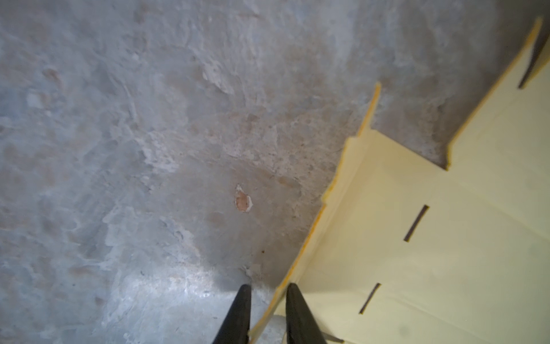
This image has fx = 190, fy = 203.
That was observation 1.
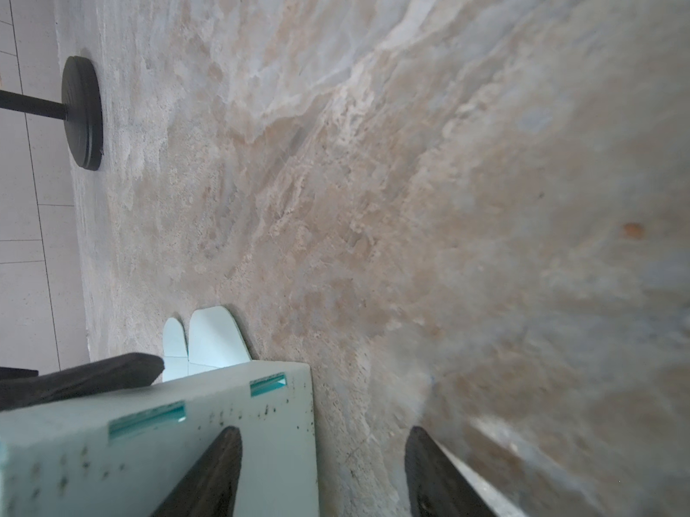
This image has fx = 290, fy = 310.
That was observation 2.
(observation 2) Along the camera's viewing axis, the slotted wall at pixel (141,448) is 7.1 cm out.
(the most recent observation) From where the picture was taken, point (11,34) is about 42.2 cm away.
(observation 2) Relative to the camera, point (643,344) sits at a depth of 7.0 cm.
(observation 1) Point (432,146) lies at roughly 9.4 cm from the camera.
